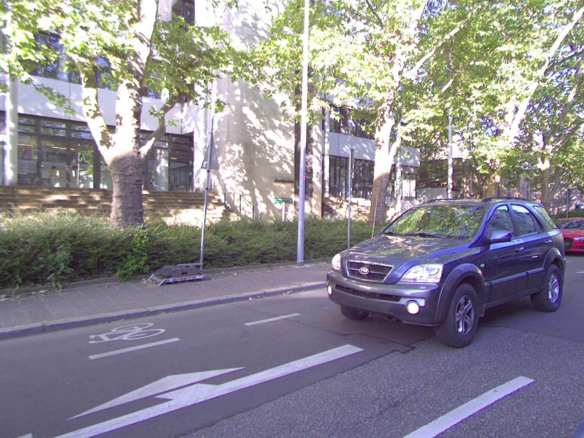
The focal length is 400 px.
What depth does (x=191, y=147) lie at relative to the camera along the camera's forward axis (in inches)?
893

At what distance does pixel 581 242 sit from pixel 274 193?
513 inches

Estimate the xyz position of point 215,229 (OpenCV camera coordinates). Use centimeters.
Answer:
(-208, 28, 1074)

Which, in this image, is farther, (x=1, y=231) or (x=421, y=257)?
(x=1, y=231)

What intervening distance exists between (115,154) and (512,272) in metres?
7.62

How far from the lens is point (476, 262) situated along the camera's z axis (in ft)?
15.2

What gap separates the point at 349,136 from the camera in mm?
30794

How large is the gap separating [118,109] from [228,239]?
4.03 metres

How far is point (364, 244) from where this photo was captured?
5.33m

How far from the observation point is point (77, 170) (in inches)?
870

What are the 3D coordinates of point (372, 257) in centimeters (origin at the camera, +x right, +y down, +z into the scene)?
(98, 45, 485)

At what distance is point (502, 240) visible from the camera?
16.8 ft

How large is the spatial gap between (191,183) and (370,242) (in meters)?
18.8

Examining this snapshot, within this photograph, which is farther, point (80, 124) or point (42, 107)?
point (80, 124)

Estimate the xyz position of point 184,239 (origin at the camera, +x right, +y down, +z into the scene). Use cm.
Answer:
(-249, 46, 919)

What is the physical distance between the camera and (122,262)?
26.4ft

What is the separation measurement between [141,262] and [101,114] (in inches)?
135

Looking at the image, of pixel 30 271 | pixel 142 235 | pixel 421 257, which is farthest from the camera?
pixel 142 235

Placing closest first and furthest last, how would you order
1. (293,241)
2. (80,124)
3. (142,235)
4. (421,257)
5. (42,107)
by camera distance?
(421,257)
(142,235)
(293,241)
(42,107)
(80,124)

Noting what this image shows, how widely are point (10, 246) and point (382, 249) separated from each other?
21.3 ft

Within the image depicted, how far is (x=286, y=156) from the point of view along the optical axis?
2067 cm

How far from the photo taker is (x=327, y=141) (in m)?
29.3

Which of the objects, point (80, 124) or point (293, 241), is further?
point (80, 124)
